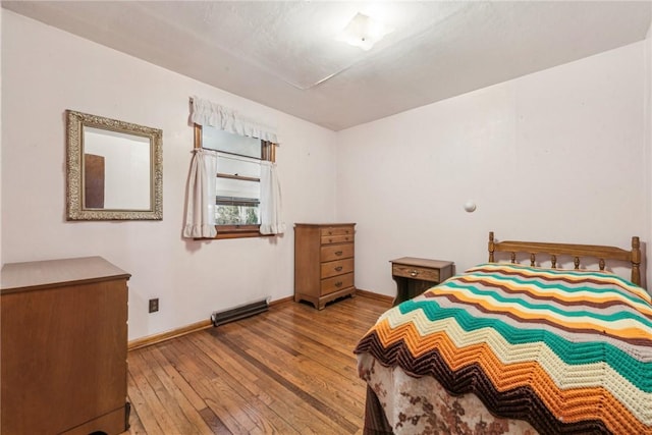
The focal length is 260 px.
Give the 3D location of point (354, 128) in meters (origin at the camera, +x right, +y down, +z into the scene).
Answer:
(0.41, -1.29, 3.82)

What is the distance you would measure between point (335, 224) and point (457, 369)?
2.51 m

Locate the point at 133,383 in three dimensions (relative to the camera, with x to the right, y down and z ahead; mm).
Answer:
(-1246, 1077, 1705)

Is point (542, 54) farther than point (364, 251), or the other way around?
point (364, 251)

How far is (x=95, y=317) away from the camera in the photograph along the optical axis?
1290 mm

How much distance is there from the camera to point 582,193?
2172 mm

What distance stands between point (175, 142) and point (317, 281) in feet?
6.72

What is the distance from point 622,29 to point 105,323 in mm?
3688

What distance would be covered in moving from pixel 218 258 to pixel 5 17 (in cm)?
218

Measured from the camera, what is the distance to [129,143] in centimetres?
212

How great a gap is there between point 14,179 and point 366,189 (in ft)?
10.6

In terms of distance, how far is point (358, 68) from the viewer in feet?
7.61

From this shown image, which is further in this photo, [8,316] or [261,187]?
[261,187]

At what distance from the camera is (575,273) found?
1924 millimetres

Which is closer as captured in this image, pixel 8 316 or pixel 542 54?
pixel 8 316

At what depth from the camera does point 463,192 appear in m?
2.80

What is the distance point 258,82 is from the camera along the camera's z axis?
8.34 feet

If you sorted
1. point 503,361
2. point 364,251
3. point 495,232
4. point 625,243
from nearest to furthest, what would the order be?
point 503,361 → point 625,243 → point 495,232 → point 364,251

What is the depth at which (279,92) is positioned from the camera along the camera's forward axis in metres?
2.76

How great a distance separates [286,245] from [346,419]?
7.09ft

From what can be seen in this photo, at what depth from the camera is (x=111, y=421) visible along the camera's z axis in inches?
51.8

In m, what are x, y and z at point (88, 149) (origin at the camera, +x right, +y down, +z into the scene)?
(-1.76, -0.50, 1.94)

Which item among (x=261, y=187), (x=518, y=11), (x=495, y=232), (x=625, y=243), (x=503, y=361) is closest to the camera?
(x=503, y=361)
